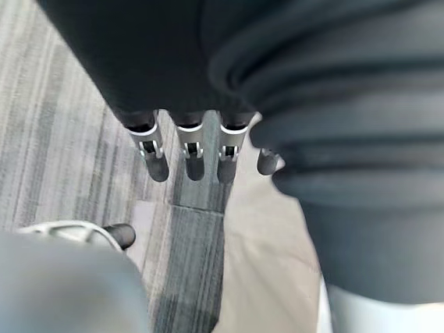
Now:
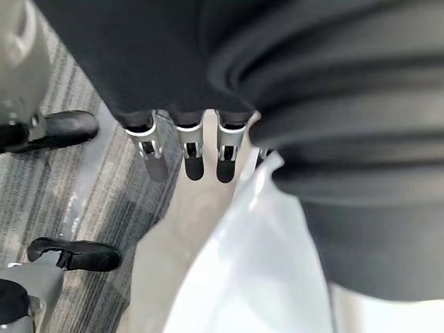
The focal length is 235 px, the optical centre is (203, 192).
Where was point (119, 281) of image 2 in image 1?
out of view
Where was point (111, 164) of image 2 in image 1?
[150, 262]
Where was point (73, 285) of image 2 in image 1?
out of view
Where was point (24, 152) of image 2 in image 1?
hidden
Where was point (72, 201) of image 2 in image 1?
hidden
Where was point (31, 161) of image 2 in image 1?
hidden
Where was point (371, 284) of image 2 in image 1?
on the gripper
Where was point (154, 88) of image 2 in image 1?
on the gripper
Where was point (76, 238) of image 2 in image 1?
out of view
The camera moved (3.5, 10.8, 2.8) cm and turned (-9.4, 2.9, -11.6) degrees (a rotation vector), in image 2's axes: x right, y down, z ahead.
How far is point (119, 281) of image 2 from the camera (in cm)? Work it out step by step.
In image 1: out of view, so can't triangulate
Depth ≈ 60.0 cm
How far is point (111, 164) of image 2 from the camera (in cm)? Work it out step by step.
In image 1: (150, 262)
Lens distortion: small
Without the rotation = (150, 262) rotated by (9.4, -2.9, 11.6) degrees = (130, 210)
Parallax in y = 210 - 164 = 46 px
Pixels from centre = 210 - 192 = 18 px
Depth = (focal length · move down - pixels from centre · move ahead) / parallax = (235 · 10.8 - 18 · 2.8) / 46 = (2538 - 50.4) / 46 = 2487.6 / 46 = 54.1 cm
